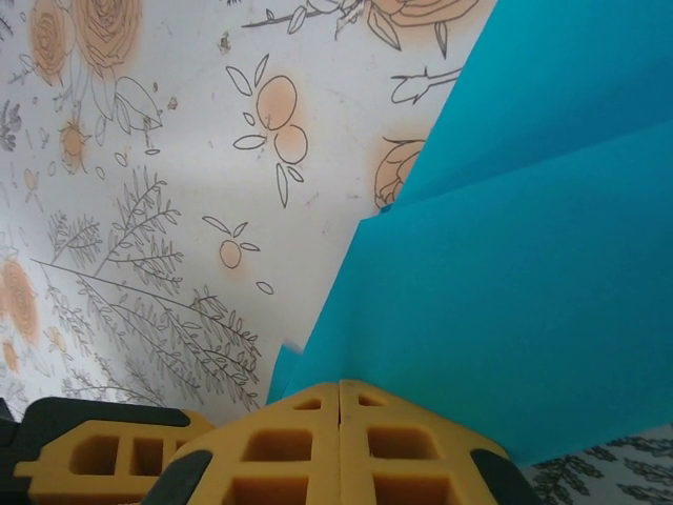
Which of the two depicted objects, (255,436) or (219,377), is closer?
(255,436)

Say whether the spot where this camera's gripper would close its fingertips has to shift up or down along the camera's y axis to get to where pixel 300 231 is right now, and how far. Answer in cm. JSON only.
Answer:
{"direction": "up", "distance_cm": 3.9}

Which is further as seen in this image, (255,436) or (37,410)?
(37,410)

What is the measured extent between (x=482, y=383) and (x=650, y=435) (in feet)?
0.084

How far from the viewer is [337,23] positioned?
8.1 cm

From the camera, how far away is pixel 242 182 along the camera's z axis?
0.346 feet

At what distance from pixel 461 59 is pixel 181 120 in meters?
0.079

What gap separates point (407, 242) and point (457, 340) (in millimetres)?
19

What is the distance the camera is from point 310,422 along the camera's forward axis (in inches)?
2.86

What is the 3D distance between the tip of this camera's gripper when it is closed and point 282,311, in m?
0.027

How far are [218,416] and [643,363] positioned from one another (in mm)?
116

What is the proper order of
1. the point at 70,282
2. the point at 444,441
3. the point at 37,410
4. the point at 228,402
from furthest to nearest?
the point at 70,282
the point at 228,402
the point at 37,410
the point at 444,441

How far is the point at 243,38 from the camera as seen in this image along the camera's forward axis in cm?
9.6

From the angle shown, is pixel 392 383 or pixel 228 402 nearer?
pixel 392 383

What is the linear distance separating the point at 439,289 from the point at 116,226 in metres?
0.123

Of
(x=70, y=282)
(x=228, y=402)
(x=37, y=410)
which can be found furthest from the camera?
(x=70, y=282)

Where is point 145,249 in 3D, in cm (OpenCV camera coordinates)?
(-6.4, -0.1, 13.8)

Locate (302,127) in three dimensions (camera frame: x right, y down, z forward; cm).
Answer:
(-0.8, -2.7, 9.1)

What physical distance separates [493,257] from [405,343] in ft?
0.079

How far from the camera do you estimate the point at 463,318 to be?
0.231 feet

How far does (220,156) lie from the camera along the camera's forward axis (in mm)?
108

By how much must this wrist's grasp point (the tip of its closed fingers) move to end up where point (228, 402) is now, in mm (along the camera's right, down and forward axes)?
(-34, 12, 34)

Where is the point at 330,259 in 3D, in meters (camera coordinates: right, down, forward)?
(-0.002, 0.002, 0.094)

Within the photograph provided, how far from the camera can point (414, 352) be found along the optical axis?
0.255 ft

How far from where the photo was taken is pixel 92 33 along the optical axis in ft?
0.433

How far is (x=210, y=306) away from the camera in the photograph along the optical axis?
0.123 m

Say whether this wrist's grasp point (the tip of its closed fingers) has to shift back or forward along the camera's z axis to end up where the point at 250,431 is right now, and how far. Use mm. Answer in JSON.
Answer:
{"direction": "back", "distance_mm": 23}
